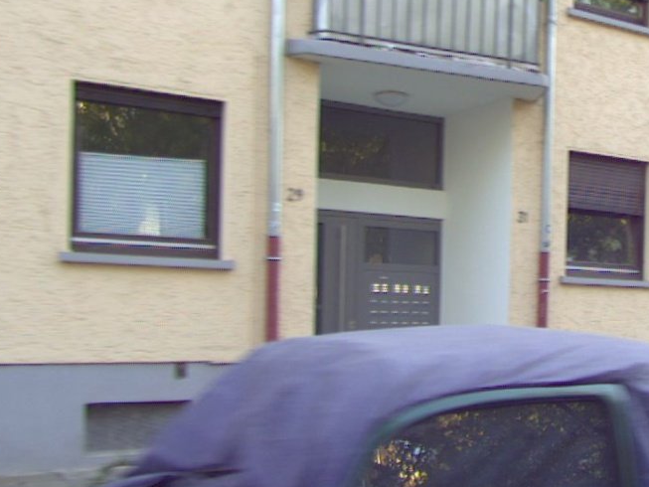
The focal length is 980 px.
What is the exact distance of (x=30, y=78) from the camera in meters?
8.04

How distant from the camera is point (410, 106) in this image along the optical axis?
1093 cm

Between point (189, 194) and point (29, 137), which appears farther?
point (189, 194)

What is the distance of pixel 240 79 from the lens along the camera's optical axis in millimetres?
8783

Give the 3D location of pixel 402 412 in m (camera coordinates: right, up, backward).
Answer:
(0.18, -0.38, -2.26)

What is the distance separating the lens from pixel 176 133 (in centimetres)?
1139

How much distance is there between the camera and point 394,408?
2.25 meters

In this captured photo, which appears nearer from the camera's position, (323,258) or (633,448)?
(633,448)

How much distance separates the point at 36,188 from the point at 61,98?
703mm

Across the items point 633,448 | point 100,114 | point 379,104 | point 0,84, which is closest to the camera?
point 633,448

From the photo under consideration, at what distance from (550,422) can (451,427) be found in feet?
0.91

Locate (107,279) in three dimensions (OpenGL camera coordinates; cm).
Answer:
(-168, -29, -824)

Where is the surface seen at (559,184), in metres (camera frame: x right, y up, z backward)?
(2.49, 0.61, -10.20)

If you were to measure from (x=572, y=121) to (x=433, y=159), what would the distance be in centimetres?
164

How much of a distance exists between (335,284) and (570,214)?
3.40 metres

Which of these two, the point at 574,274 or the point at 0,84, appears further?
the point at 574,274

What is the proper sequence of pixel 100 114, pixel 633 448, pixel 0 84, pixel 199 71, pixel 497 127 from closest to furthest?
pixel 633 448 → pixel 0 84 → pixel 199 71 → pixel 497 127 → pixel 100 114

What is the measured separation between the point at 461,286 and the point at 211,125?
3317 millimetres

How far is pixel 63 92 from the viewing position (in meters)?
8.24

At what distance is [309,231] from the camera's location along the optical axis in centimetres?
902

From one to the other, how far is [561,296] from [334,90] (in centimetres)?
312

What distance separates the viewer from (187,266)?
8.52 m

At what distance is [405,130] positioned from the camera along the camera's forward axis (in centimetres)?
1162
